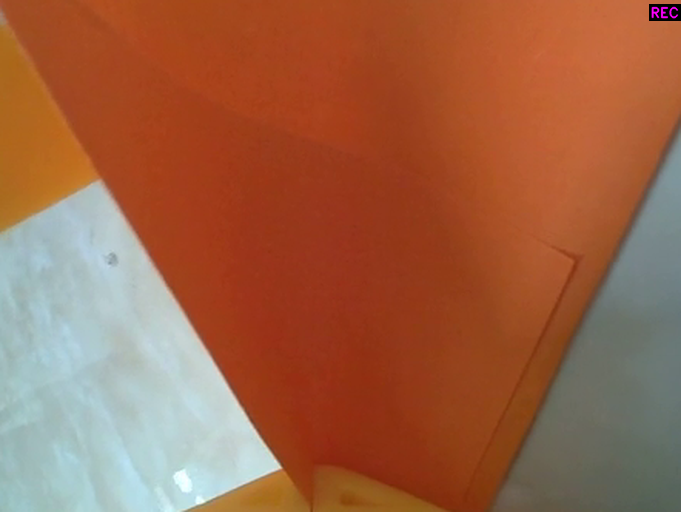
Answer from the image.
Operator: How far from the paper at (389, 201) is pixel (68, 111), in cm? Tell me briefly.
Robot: Pixel (68, 111) and the paper at (389, 201) sit about 4.1 centimetres from each other.
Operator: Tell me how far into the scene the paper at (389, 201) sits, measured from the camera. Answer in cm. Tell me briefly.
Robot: Measured from the camera, the paper at (389, 201) is 8.0 centimetres away.
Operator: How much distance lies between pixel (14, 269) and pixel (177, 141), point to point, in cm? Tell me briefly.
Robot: Measured point to point, pixel (14, 269) and pixel (177, 141) are 13.4 centimetres apart.
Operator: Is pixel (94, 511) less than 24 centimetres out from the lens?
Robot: yes
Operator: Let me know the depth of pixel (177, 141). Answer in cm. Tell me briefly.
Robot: Relative to the camera, pixel (177, 141) sits at a depth of 8.0 centimetres.
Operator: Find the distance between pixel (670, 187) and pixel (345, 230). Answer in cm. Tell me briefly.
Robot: The 3D distance between pixel (670, 187) and pixel (345, 230) comes to 3.9 centimetres.
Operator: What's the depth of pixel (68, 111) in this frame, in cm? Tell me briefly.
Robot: Pixel (68, 111) is at a depth of 7.0 centimetres.
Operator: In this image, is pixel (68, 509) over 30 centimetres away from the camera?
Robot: no
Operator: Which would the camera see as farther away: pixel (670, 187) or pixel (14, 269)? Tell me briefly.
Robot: Of pixel (670, 187) and pixel (14, 269), the camera is farther from pixel (14, 269).
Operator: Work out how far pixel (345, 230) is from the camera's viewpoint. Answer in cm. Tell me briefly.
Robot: The estimated depth of pixel (345, 230) from the camera is 8.4 centimetres.
